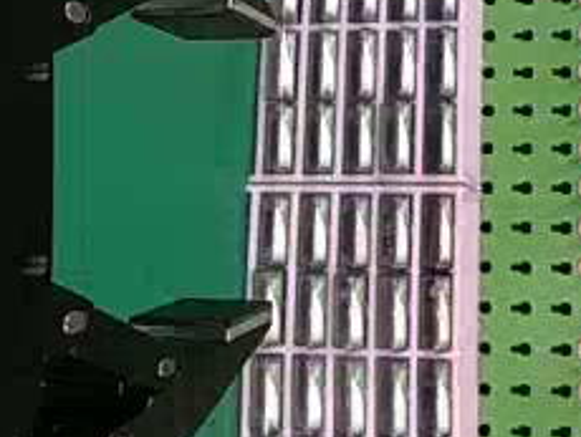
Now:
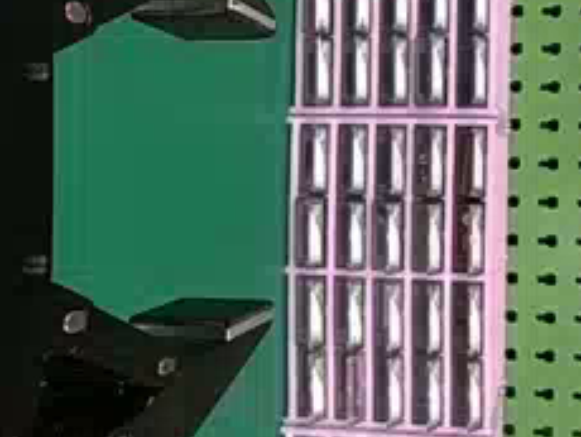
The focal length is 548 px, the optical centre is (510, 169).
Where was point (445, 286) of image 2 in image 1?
[411, 364]
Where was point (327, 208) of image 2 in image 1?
[286, 280]
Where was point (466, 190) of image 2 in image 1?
[432, 262]
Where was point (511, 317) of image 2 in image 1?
[484, 390]
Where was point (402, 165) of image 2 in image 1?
[367, 236]
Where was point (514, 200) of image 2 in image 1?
[485, 266]
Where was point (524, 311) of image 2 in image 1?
[497, 384]
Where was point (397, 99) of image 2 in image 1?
[362, 167]
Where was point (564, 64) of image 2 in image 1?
[536, 125]
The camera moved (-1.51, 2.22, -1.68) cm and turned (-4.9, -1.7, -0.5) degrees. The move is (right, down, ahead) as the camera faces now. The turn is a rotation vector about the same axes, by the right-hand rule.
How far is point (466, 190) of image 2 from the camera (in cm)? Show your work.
Same point in image 1: (432, 262)
Lens distortion: small
Corrected for the turn = (432, 262) rotated by (4.9, 1.7, 0.5) degrees = (449, 213)
Disparity in y = 213 - 190 = 23 px
Pixels from centre = 213 - 169 = 44 px
Depth = (focal length * move down - pixels from centre * move ahead) / disparity = (548 * 2.22 - 44 * (-1.68)) / 23 = (1216.56 - (-73.92)) / 23 = 1290.48 / 23 = 56.1 cm
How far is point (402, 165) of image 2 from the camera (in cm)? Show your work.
Same point in image 1: (367, 236)
Lens distortion: small
Corrected for the turn = (367, 236) rotated by (4.9, 1.7, 0.5) degrees = (385, 187)
Disparity in y = 187 - 165 = 22 px
Pixels from centre = 187 - 169 = 18 px
Depth = (focal length * move down - pixels from centre * move ahead) / disparity = (548 * 2.22 - 18 * (-1.68)) / 22 = (1216.56 - (-30.24)) / 22 = 1246.8 / 22 = 56.7 cm
